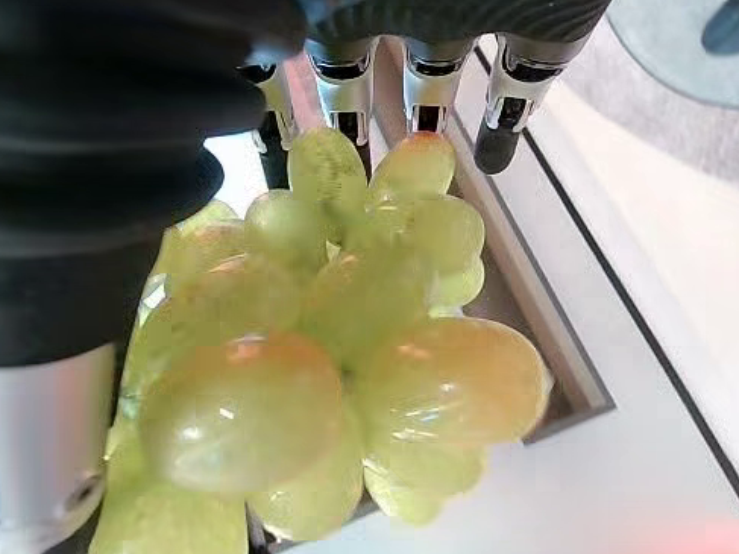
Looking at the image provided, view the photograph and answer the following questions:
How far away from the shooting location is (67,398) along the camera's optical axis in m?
0.062

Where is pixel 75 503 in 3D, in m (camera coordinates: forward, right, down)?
(0.071, -0.043, 0.033)

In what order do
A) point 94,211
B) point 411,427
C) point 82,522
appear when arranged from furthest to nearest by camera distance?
point 411,427 → point 82,522 → point 94,211

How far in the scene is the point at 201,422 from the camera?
0.260ft

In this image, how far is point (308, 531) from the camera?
0.337ft

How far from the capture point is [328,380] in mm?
89

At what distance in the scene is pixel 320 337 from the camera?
102mm

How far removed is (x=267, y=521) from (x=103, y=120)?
84mm

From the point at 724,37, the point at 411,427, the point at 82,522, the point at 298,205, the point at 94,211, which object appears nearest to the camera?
the point at 94,211

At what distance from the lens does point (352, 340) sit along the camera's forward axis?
0.102 m

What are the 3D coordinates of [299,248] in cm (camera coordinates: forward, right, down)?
(12.2, -1.8, -0.7)

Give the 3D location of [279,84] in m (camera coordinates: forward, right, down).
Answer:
(0.156, -0.028, -0.060)

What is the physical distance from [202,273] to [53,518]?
0.162ft

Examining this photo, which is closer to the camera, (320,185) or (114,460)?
(114,460)

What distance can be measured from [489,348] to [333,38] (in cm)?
7.1

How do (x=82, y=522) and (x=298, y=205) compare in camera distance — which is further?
(x=298, y=205)

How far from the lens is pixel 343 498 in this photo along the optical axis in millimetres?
103

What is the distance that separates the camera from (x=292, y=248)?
0.121 m

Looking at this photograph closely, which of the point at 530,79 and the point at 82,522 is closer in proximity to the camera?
the point at 82,522

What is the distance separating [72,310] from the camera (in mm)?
55

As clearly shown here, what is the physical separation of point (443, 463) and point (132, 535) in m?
0.060
